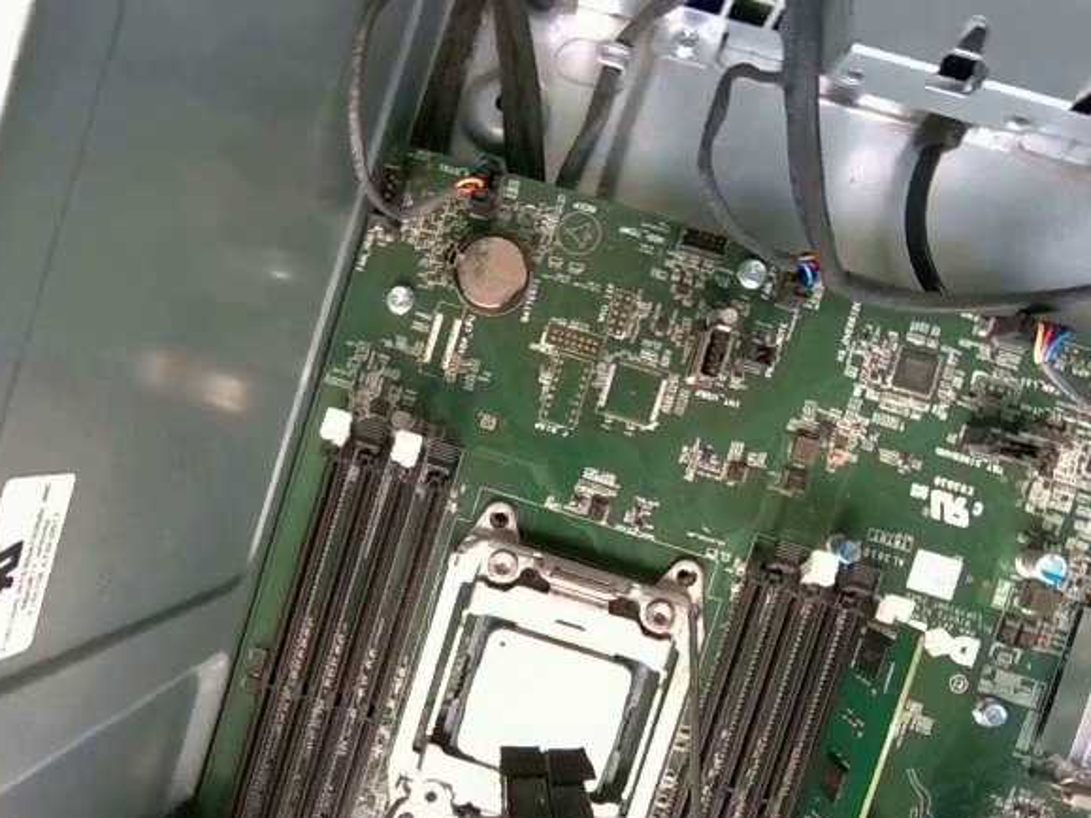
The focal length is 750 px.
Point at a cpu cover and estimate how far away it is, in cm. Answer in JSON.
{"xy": [573, 590], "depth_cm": 21.0}
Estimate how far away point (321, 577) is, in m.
0.22
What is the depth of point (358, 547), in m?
0.22
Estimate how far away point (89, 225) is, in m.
0.10
